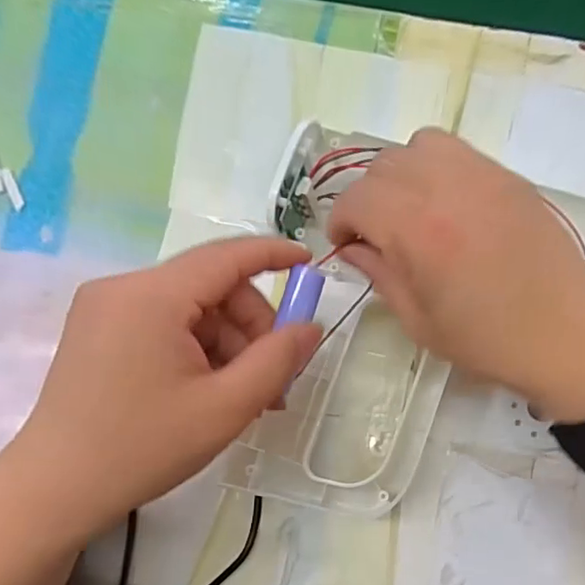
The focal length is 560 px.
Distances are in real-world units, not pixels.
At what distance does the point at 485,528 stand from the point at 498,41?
0.269 m

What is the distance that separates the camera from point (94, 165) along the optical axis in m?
0.351

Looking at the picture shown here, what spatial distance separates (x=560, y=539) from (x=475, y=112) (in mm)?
232

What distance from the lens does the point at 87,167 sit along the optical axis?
0.351 metres

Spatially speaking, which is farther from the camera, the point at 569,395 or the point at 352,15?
the point at 352,15

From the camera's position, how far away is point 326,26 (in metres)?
0.350

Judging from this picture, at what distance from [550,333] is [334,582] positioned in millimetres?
169

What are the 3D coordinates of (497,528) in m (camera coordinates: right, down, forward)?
(0.103, 0.118, 0.250)

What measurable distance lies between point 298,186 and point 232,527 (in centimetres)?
16.8

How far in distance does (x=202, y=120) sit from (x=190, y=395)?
0.198 metres

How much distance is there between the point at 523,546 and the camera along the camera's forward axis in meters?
0.245

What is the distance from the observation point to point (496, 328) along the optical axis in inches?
7.04

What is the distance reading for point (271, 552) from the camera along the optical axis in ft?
0.883

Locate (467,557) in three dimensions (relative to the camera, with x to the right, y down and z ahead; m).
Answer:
(0.087, 0.133, 0.250)

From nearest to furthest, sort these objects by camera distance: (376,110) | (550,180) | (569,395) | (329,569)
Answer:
(569,395), (329,569), (550,180), (376,110)

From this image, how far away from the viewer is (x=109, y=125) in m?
0.356

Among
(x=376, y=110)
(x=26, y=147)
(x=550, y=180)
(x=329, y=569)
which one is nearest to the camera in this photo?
(x=329, y=569)

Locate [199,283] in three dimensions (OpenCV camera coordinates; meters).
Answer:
(-0.028, 0.000, 0.196)

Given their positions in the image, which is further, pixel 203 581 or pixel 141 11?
pixel 141 11

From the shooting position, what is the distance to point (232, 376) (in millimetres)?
197

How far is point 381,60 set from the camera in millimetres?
337

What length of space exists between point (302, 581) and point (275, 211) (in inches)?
7.01

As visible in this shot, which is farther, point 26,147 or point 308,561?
point 26,147
